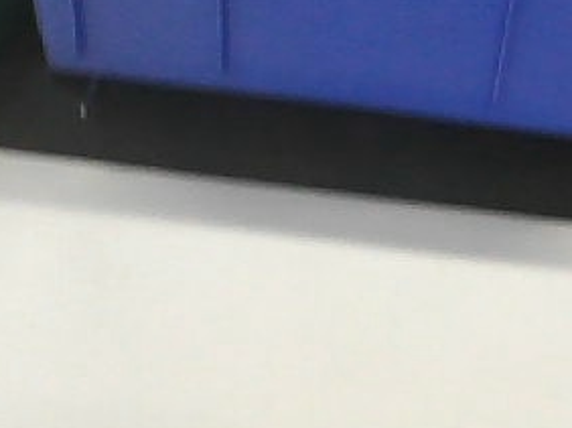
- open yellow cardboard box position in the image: not visible
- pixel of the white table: (69, 353)
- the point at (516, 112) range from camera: 69 centimetres
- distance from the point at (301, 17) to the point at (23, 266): 24 centimetres
